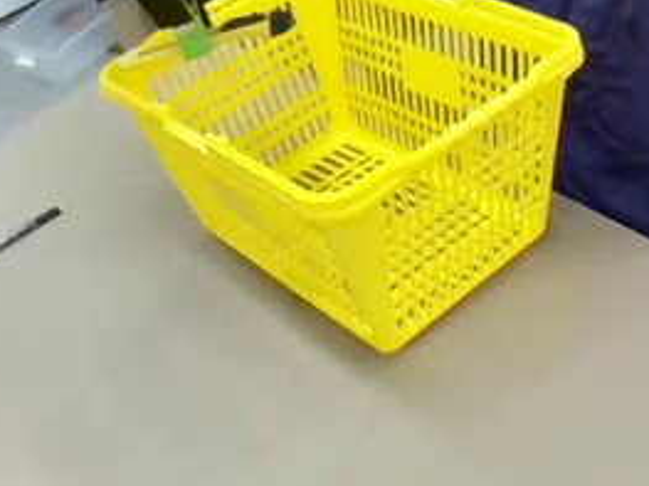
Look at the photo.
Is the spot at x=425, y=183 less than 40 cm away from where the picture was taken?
No
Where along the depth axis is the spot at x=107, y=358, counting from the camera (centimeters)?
77.9 cm from the camera.
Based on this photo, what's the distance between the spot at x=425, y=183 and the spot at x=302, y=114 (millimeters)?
About 341 mm.
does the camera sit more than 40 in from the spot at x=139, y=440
No
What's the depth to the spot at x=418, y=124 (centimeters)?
Looks like 84.2 cm.
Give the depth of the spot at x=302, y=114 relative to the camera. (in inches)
It's 35.8 in away.
